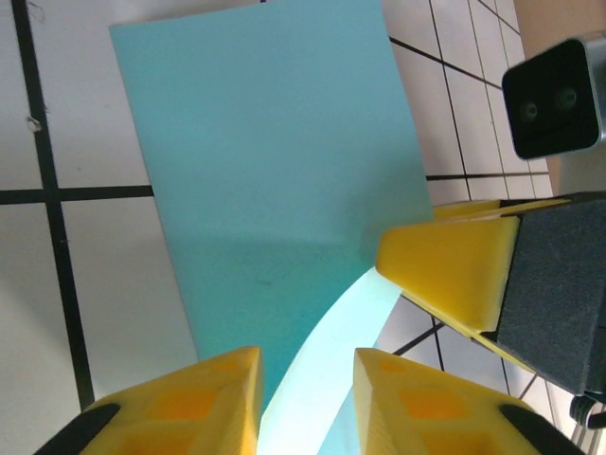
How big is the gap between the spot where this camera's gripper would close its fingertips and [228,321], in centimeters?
4.9

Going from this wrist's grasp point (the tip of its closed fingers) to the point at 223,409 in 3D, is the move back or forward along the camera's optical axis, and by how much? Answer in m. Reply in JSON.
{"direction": "back", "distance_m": 0.030}

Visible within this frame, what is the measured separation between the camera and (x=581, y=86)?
0.140 m

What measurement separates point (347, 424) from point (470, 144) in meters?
0.264

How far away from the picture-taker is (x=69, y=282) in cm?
10.8

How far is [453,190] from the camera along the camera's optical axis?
29.5 centimetres

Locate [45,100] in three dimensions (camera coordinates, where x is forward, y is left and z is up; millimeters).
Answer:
(110, 76, 38)

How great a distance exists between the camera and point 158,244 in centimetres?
12.7

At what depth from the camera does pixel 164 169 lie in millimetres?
132

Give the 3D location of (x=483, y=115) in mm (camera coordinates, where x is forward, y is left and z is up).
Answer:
(371, -182, 114)

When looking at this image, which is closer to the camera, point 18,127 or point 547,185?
point 18,127

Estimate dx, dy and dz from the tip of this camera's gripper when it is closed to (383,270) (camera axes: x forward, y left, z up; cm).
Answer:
(2.9, -2.6, 2.1)

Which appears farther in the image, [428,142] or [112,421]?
[428,142]

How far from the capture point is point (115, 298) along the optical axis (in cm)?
11.6

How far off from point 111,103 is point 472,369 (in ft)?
0.924

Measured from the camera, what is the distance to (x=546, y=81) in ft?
0.499

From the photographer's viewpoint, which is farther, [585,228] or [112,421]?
[585,228]

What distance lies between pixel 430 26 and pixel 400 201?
0.812 ft

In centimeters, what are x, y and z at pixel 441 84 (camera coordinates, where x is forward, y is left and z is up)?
(31.0, -11.7, 12.0)

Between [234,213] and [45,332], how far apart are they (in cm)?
6.8

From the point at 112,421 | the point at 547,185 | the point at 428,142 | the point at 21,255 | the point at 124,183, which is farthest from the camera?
the point at 547,185

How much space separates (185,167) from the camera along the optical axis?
0.447 feet

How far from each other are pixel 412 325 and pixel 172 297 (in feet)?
0.501

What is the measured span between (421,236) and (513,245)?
2.5 centimetres

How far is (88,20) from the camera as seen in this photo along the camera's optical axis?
0.400ft

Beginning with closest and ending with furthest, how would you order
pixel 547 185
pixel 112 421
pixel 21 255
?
1. pixel 112 421
2. pixel 21 255
3. pixel 547 185

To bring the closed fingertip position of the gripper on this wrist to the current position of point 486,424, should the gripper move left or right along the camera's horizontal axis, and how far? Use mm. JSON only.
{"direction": "right", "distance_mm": 28}
